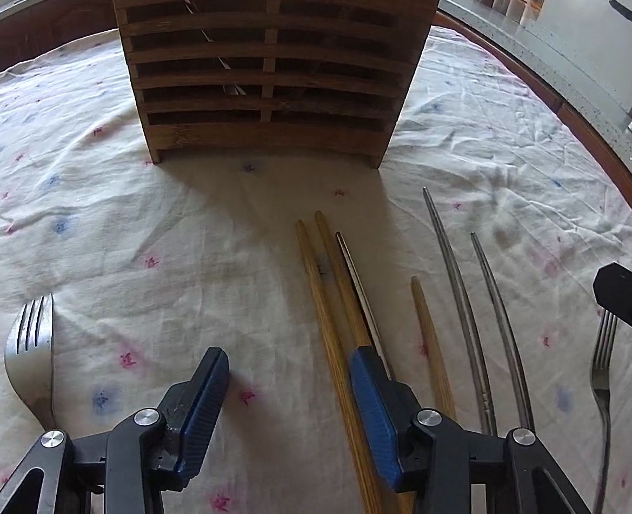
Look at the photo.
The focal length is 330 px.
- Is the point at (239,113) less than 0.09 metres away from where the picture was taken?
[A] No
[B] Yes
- A
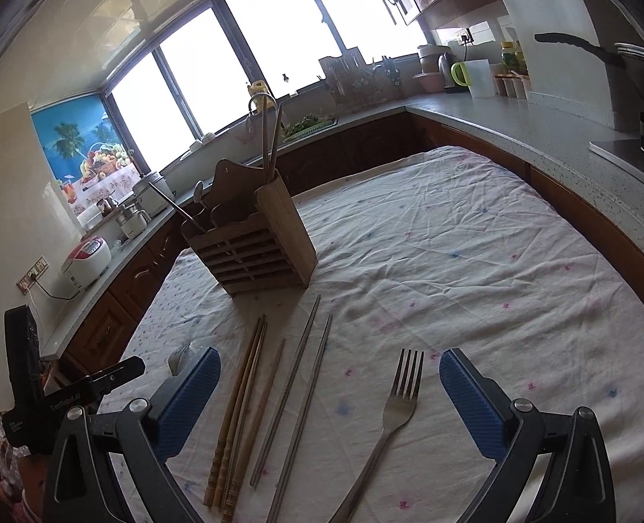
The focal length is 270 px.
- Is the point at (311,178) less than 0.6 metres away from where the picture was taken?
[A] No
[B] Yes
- A
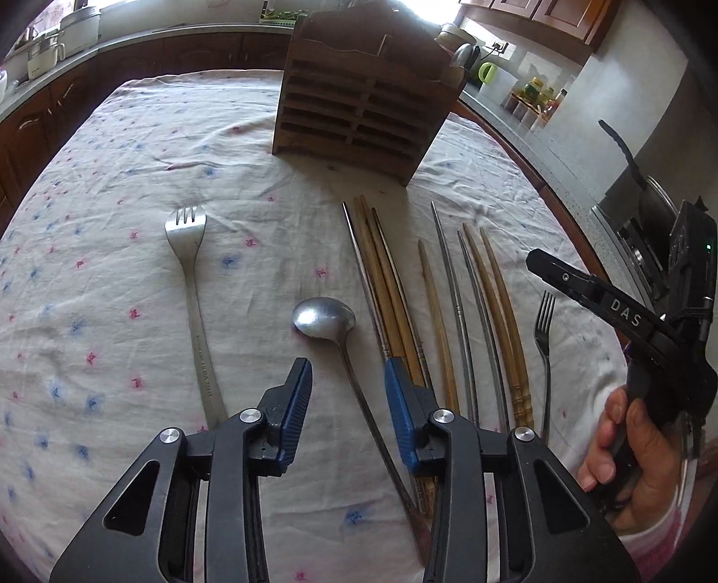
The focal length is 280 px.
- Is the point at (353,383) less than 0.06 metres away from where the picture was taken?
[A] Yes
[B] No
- B
